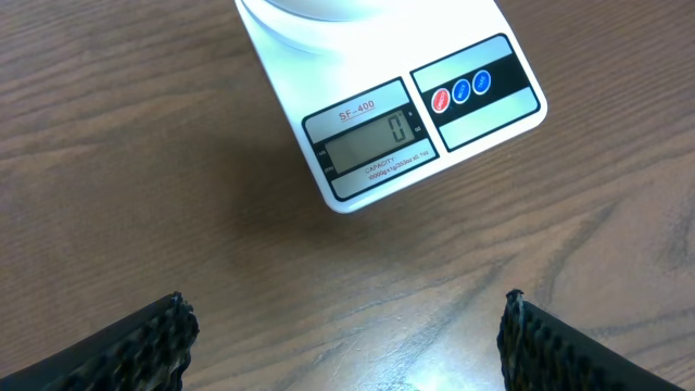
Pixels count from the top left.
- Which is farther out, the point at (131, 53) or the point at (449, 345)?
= point at (131, 53)
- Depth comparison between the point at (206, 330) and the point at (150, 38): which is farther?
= point at (150, 38)
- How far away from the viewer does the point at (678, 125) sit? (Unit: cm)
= 23.1
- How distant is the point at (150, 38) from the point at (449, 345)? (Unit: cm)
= 28.2
